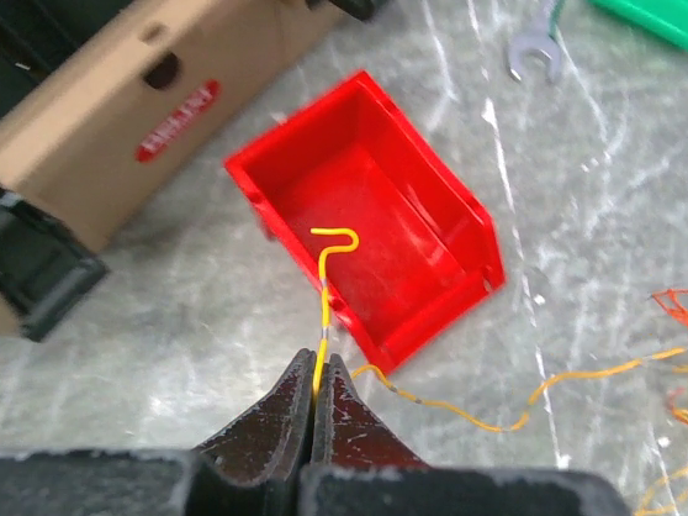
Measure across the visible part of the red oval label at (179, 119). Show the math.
Actual span ≈ 7.9 cm
Edge pixels: (137, 159), (219, 82)
Span in the image = √((219 − 137)² + (159 − 82)²) = 112 px
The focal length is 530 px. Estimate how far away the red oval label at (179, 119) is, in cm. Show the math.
Distance from the camera = focal length × actual span / span in the image = 530 × 7.9 / 112 = 37.4 cm
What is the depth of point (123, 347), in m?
0.407
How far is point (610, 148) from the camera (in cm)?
44.9
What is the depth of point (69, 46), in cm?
38.1
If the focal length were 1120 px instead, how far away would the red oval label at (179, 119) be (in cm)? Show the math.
Distance from the camera = focal length × actual span / span in the image = 1120 × 7.9 / 112 = 79.0 cm
